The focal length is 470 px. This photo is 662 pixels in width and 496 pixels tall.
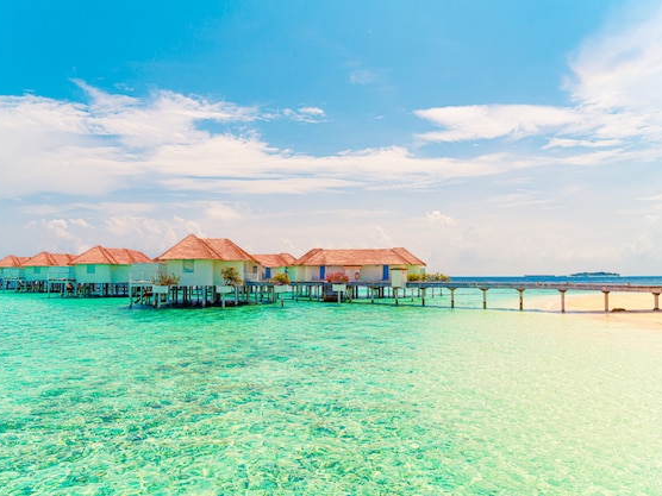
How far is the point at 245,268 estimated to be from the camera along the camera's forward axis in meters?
35.5

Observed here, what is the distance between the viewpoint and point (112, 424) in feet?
27.7

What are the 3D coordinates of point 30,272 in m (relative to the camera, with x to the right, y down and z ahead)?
(-35.20, 2.97, 54.15)

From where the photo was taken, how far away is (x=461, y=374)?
1263 centimetres

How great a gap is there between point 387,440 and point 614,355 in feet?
36.6

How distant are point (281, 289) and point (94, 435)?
2705 cm

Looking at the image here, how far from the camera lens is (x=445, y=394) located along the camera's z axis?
10.6 meters

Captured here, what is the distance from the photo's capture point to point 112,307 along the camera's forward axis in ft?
112

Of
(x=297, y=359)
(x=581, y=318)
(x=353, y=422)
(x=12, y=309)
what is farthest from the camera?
(x=12, y=309)

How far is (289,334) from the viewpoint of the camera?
20.4 m

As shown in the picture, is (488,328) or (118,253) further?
(118,253)

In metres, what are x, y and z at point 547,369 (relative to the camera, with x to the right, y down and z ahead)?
(6.00, 3.39, 13.28)

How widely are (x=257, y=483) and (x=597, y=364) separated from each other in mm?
11578

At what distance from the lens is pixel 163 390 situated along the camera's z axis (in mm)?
10744

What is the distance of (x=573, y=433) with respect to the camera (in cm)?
820

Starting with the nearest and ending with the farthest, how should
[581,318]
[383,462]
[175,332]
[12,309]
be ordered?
[383,462] < [175,332] < [581,318] < [12,309]

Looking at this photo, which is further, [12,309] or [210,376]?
[12,309]

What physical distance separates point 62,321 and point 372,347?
17830 mm

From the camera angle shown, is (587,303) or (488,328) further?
(587,303)

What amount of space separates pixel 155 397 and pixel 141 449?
289 centimetres

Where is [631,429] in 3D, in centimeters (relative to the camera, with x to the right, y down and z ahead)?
(527, 320, 842)

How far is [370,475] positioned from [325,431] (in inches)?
71.3

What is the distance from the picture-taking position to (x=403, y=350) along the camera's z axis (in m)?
16.4
